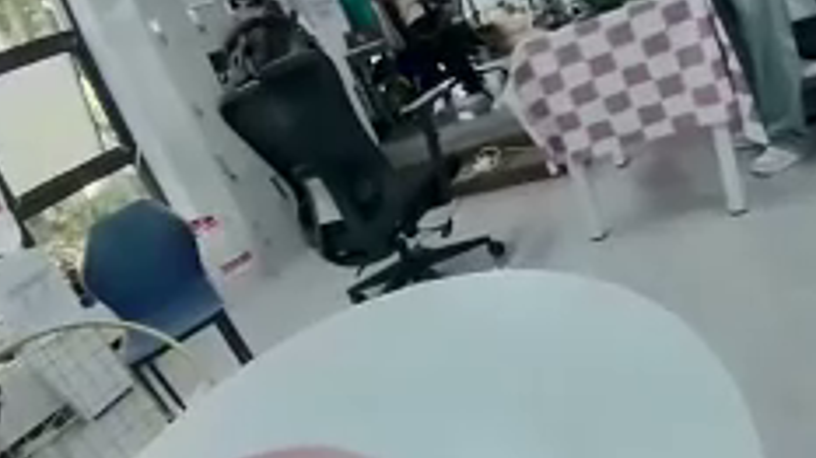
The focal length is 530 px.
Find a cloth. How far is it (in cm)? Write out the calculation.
Pixel: (649, 71)
Endpoints: (524, 124), (733, 56)
Apparent size = √((733 - 524)² + (124 - 56)²) = 220 px
Physical size ≈ 67.2 cm
Depth = focal length × physical size / apparent size = 530 × 67.2 / 220 = 161.9 cm
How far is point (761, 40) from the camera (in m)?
1.50
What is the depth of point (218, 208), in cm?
289.4
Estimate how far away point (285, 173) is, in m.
1.65
